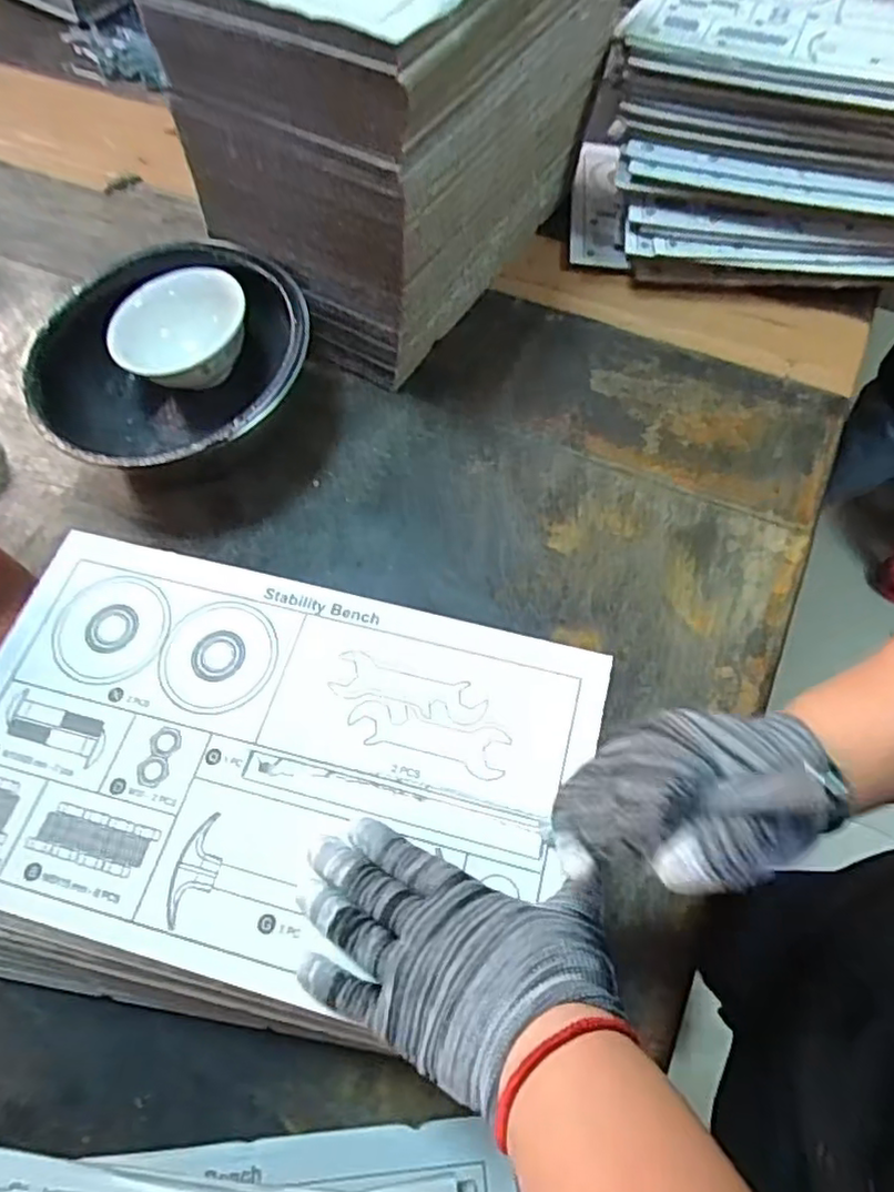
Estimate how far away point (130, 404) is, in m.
0.60
